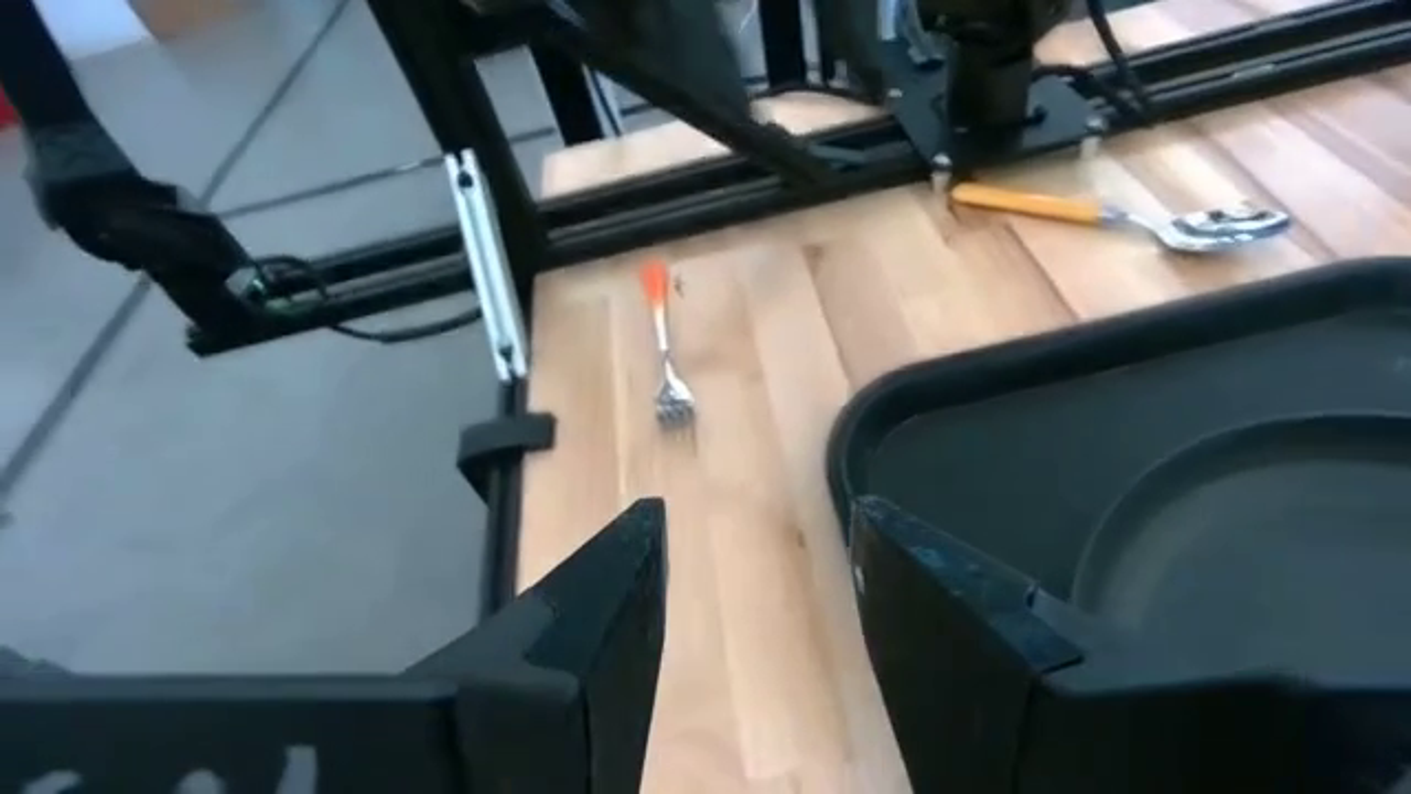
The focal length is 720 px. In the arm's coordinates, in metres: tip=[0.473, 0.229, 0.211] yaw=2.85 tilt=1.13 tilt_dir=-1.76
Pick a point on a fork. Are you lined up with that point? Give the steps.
Fork: at (673, 395)
Where the gripper would land if lowered straight down: below the picture
Gap right in the picture ~ -0.077 m
Gap up in the picture ~ 0.247 m
Picture right, in the arm's axes = (cos(yaw), sin(yaw)) = (cos(2.85), sin(2.85)) = (-0.958, 0.287)
Picture up, in the arm's axes = (-sin(yaw), cos(yaw)) = (-0.287, -0.958)
Move = gap right * picture right + gap up * picture up = -0.077 * (-0.958, 0.287) + 0.247 * (-0.287, -0.958) = (0.003, -0.259) m
New position = tip + move = (0.473, 0.229) + (0.003, -0.259) = (0.476, -0.030) m
Distance to move = sqrt(0.003**2 + (-0.259)**2) = 0.259 m
Lined up (within 0.02 m)? 0.259 >= 0.02, so no
